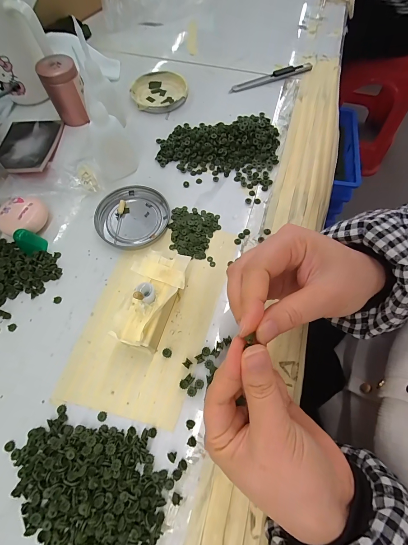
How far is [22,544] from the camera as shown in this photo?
7.43 inches

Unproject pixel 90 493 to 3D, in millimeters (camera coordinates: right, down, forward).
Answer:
(-80, 155, 191)

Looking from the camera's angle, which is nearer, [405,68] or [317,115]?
[317,115]

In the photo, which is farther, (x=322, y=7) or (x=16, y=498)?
(x=322, y=7)

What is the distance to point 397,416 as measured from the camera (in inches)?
8.15

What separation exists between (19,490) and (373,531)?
0.761 ft

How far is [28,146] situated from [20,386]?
28.1 cm

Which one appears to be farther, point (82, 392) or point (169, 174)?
point (169, 174)

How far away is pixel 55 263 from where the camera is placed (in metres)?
0.279

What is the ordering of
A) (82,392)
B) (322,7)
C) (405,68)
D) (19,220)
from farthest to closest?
(405,68), (322,7), (19,220), (82,392)

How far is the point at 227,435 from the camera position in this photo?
17.3 centimetres

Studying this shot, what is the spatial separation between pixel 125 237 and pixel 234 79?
30.4cm

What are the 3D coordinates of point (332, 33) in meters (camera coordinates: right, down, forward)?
(0.217, -0.402, 0.457)

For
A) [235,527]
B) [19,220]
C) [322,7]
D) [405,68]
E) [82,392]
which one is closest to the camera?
[235,527]

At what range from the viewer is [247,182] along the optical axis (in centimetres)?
32.1

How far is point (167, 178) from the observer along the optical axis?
32.7 cm

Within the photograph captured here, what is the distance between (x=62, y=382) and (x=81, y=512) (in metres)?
0.093

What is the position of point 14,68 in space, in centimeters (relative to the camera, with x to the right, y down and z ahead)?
(-23.8, -25.6, 34.1)

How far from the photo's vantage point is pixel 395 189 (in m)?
1.733

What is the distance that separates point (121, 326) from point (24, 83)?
363 millimetres

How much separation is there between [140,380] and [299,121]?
36.6cm

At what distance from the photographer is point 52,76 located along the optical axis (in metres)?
0.315

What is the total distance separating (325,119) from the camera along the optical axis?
0.366m
